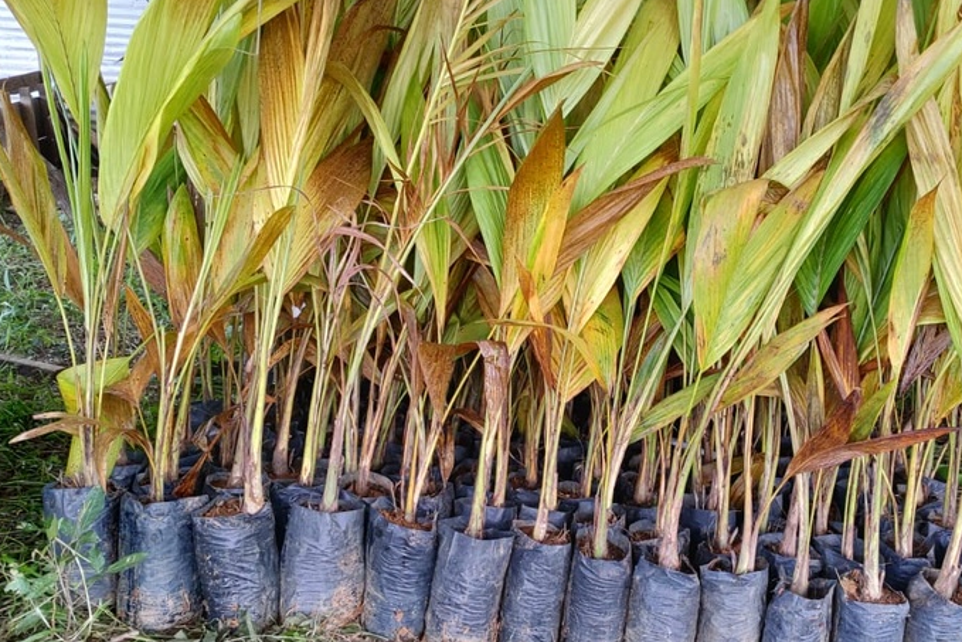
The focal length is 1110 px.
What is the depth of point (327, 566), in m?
1.586
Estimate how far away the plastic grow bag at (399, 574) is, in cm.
157.7
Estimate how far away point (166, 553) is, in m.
1.544
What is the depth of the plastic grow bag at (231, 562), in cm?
155.4
